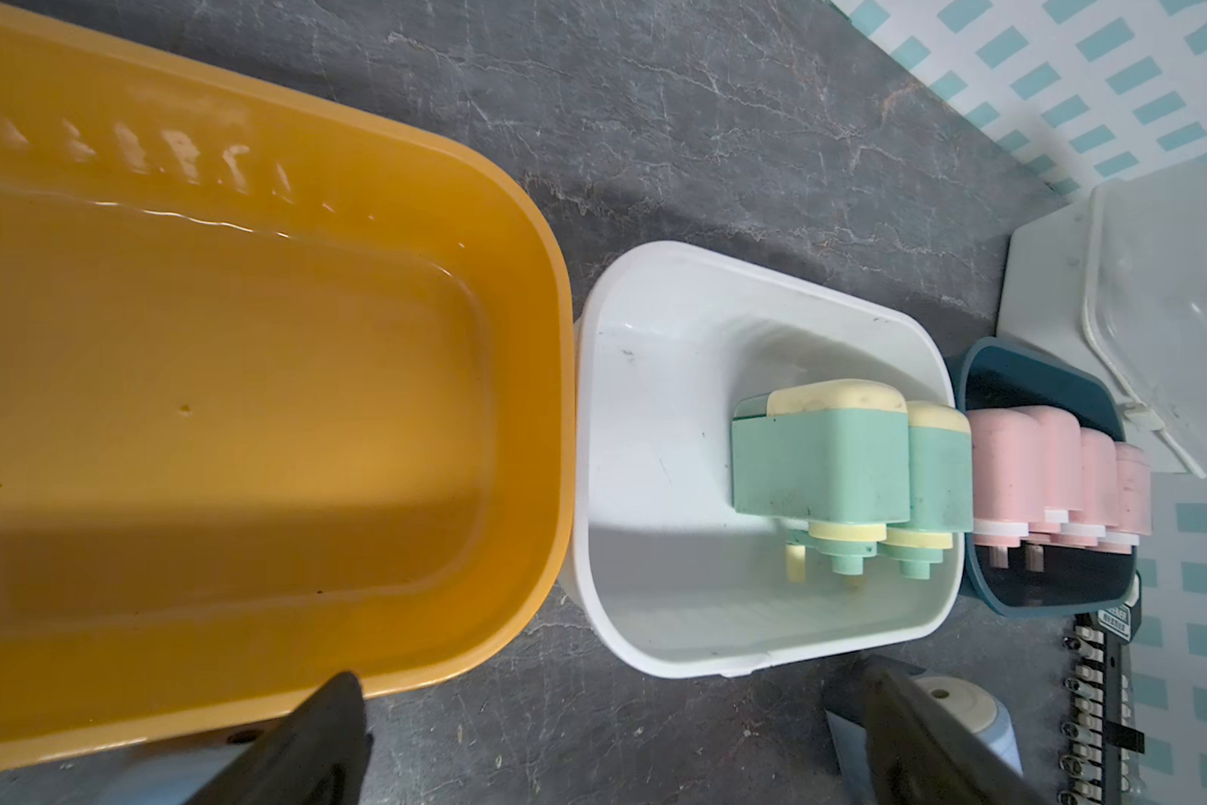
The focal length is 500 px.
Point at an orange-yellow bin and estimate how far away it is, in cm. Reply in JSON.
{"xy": [230, 305], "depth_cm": 18.5}
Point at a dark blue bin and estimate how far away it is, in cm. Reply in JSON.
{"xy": [1003, 376], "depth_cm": 38.3}
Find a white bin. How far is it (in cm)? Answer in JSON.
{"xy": [699, 329], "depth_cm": 27.9}
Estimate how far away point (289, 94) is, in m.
0.15
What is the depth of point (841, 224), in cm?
36.9
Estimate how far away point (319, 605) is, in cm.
18.7
